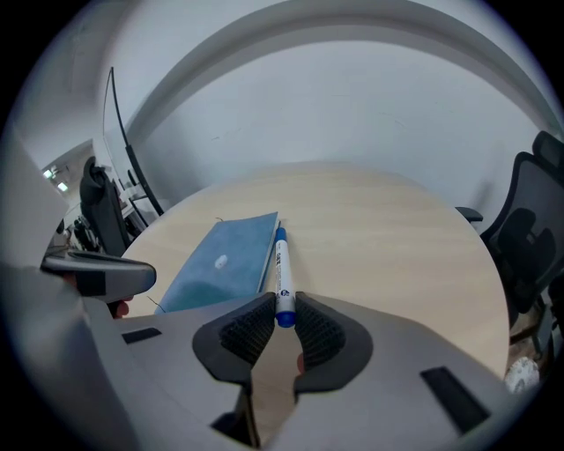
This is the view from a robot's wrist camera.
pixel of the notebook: (225, 260)
